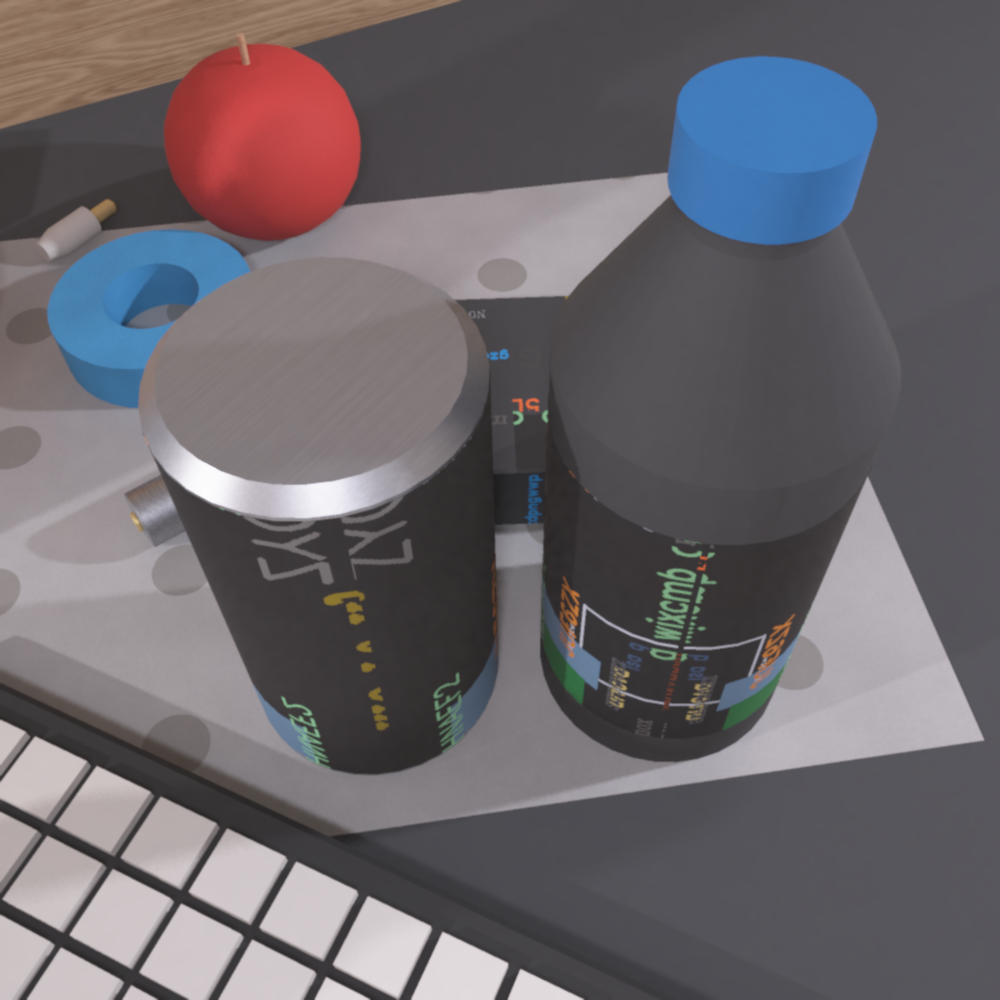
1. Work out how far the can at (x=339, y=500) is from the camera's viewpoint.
around 7.2 inches
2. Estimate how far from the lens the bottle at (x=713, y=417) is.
around 7.1 inches
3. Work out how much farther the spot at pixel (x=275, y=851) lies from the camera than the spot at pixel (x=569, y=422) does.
around 2.1 inches
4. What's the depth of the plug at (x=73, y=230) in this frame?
around 15.6 inches
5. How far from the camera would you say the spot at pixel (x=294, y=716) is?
around 10.0 inches
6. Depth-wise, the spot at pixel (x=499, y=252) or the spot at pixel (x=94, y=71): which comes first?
the spot at pixel (x=499, y=252)
